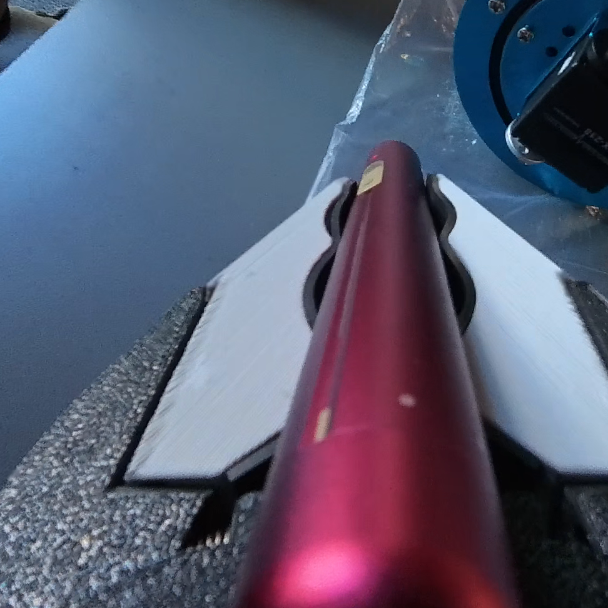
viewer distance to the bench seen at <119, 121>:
21.5 cm
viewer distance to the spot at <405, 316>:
6.7 cm
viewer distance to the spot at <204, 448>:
7.3 cm
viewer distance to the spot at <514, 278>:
8.9 cm
